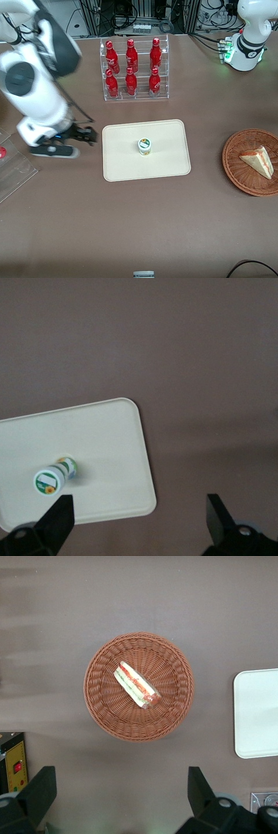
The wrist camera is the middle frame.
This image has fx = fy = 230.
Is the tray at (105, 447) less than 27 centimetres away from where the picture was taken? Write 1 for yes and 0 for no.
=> 0
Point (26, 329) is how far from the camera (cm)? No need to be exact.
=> ~49 centimetres
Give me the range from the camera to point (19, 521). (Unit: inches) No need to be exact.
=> ~22 inches
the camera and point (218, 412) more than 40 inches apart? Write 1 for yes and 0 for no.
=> 0
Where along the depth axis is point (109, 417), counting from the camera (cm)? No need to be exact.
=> ~49 centimetres
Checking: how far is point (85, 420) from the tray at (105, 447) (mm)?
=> ~72 millimetres
